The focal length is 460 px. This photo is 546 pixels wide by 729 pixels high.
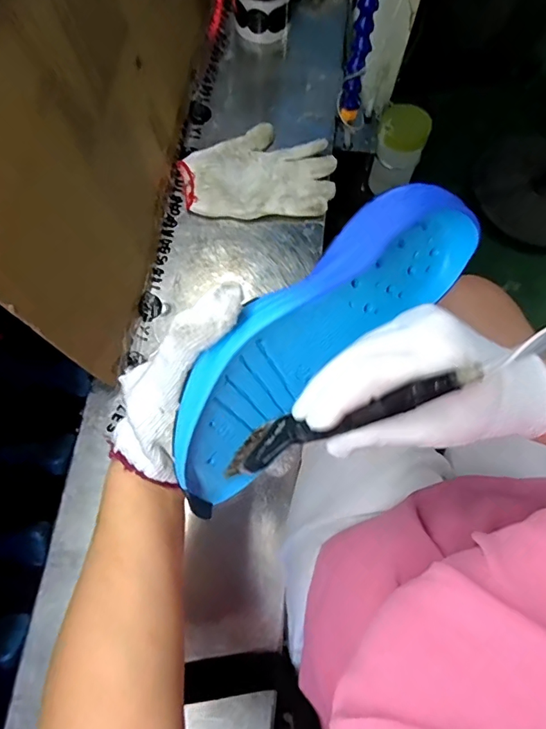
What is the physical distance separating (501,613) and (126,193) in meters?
0.47

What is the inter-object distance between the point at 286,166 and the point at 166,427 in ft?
1.47

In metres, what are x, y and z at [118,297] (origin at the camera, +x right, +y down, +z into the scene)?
(-0.165, -0.072, 0.497)

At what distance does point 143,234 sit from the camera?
53.1 cm

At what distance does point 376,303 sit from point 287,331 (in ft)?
0.22

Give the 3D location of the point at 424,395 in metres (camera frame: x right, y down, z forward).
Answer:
(0.073, 0.015, 0.224)

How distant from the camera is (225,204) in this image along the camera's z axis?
58.5 cm

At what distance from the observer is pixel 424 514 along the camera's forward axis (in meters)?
0.38

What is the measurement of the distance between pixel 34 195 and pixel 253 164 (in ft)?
1.09

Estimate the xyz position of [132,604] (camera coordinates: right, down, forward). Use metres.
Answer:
(-0.079, 0.135, 0.261)

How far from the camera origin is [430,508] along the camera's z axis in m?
0.39

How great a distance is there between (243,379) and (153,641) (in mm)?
154

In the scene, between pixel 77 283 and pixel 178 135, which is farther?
pixel 178 135

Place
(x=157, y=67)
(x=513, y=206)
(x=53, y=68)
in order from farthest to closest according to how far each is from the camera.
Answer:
1. (x=513, y=206)
2. (x=157, y=67)
3. (x=53, y=68)

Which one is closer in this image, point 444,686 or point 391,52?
point 444,686

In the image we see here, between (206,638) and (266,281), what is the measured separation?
15.22 inches

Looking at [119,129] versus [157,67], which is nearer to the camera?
[119,129]

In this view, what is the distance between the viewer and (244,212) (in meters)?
0.58

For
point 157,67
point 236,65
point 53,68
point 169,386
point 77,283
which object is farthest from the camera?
point 236,65

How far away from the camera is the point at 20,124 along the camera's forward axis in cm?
30.4

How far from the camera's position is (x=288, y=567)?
1.503 feet

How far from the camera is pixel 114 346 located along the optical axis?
0.50 meters

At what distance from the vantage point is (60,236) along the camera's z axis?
0.37 meters
